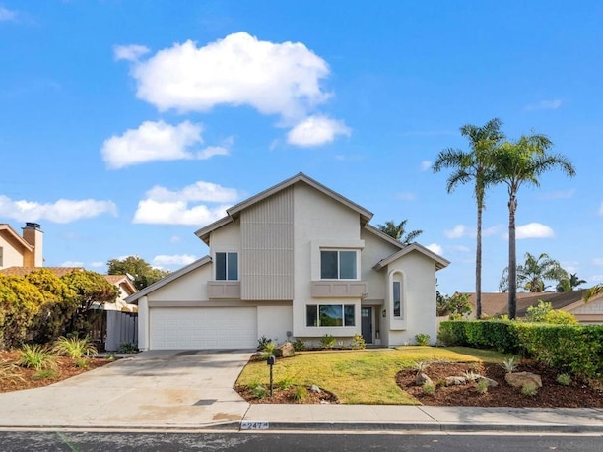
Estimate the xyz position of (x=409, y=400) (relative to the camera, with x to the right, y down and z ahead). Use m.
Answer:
(2.59, 4.20, 13.14)

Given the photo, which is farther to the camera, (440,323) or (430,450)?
(440,323)

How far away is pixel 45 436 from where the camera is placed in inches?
391

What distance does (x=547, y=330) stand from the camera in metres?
15.7

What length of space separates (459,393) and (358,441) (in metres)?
4.87

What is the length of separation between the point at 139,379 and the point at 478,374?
993 centimetres

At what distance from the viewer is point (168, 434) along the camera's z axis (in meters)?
10.2

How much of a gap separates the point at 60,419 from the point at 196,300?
1401 cm

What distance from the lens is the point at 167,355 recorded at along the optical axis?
22806 mm

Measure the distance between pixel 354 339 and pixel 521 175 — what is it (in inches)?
464

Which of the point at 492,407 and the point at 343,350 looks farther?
the point at 343,350

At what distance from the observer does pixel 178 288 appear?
2524cm

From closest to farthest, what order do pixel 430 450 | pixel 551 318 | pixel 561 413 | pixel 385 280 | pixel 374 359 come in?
pixel 430 450 → pixel 561 413 → pixel 374 359 → pixel 551 318 → pixel 385 280

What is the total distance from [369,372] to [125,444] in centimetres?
827

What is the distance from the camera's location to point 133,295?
24.9 metres

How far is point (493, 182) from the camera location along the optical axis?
29.7m

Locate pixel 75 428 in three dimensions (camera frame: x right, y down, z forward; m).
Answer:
(-4.37, 3.92, 10.57)

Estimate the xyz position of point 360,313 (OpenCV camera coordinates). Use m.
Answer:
(2.72, 4.08, 25.39)

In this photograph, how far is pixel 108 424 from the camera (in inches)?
424

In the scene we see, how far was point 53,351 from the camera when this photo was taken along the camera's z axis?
19.5 m

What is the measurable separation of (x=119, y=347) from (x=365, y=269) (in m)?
12.1

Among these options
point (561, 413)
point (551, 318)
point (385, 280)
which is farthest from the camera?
point (385, 280)
